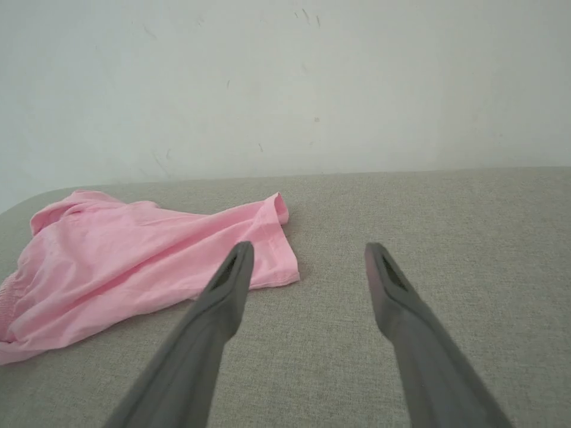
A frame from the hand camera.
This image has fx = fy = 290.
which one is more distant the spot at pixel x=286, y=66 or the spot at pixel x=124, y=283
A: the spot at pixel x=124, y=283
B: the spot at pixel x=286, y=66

B

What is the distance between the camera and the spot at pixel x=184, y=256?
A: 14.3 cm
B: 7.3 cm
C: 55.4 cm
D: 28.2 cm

D

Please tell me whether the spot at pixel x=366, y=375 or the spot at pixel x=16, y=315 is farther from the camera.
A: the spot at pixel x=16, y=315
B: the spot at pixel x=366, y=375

A

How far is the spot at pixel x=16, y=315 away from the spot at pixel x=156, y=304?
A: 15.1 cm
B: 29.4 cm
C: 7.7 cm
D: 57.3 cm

A

